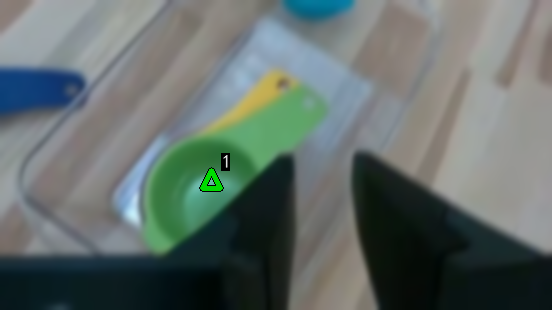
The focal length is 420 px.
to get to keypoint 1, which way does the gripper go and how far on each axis In the tool frame, keypoint 1 is offset from the fingertips by 6.3 centimeters left, 10.1 centimeters down and 16.6 centimeters forward.
